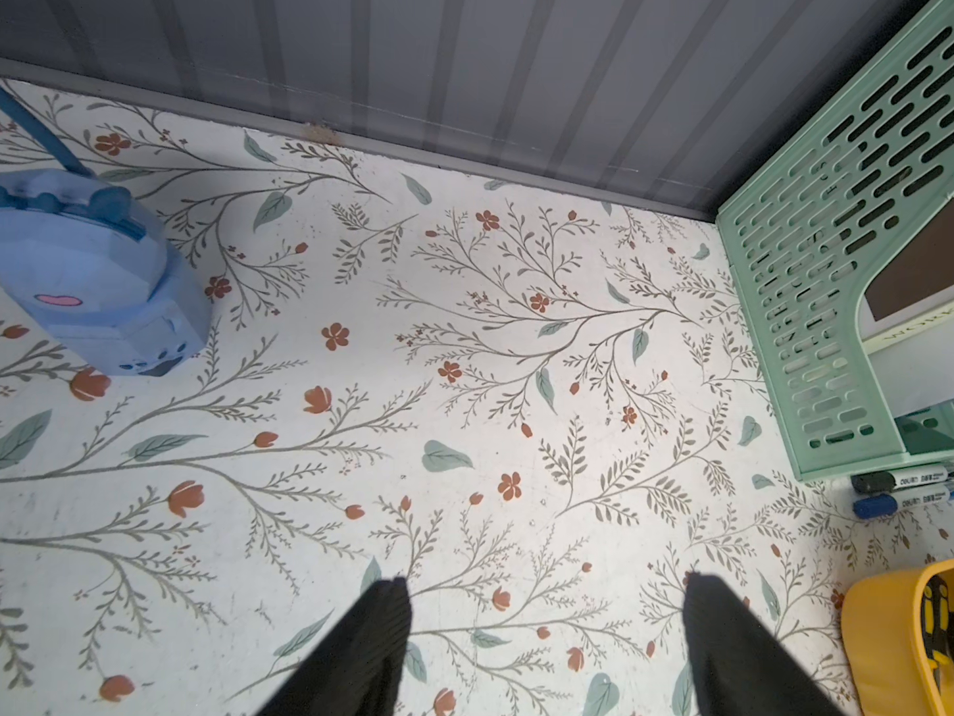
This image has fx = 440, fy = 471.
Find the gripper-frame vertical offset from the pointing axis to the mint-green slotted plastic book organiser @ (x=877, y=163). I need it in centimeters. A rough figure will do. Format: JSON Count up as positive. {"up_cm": 6}
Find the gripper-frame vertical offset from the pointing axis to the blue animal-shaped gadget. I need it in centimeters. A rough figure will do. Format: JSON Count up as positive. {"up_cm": 5}
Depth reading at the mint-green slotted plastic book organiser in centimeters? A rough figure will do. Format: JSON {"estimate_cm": 31}
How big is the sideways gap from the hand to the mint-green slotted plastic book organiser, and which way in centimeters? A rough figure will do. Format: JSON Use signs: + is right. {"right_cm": 24}
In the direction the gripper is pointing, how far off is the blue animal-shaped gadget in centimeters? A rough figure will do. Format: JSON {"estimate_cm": 10}
